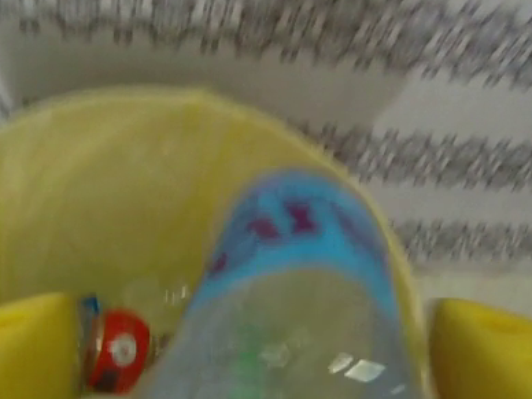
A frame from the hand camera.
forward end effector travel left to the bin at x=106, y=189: 259 mm.
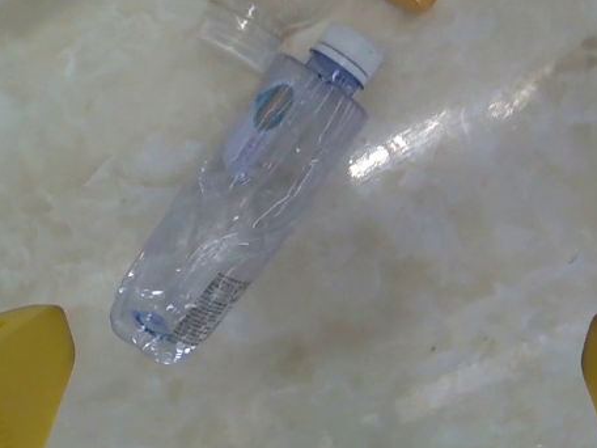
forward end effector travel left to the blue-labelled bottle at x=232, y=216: 139 mm.
